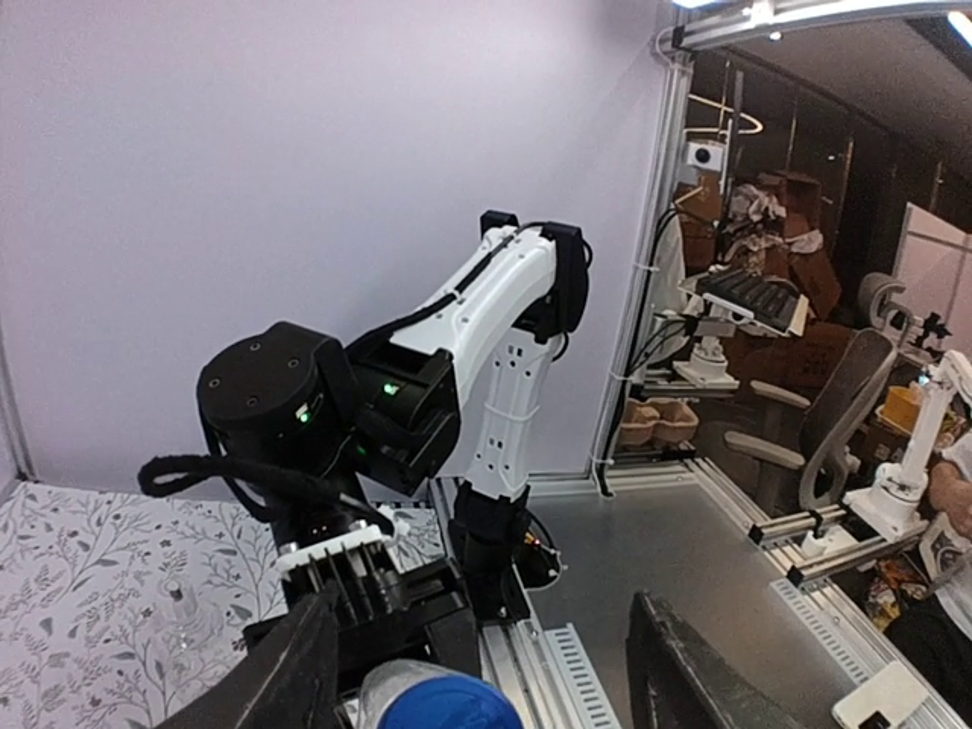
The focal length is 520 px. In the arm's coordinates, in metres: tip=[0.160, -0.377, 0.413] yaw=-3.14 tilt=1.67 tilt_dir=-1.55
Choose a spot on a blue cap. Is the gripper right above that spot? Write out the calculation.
Blue cap: pixel (441, 702)
Where the gripper would land: below the image
Error right in the image ≈ -0.006 m
Error up in the image ≈ -0.013 m (measured in the arm's xy plane; from this camera angle, the point appears above the landing spot)
Image right, in the arm's axes = (cos(yaw), sin(yaw)) = (cos(-3.14), sin(-3.14)) = (-1.000, -0.002)
Image up, in the arm's axes = (-sin(yaw), cos(yaw)) = (0.002, -1.000)
Move = error right · image right + error up · image up = -0.006 · (-1.000, -0.002) + (-0.013) · (0.002, -1.000) = (0.006, 0.013) m
New position = tip + move = (0.160, -0.377) + (0.006, 0.013) = (0.166, -0.364) m
Length of the move = √(0.006² + 0.013²) = 0.014 m
Lined up (within 0.02 m)? 0.014 < 0.02, so yes
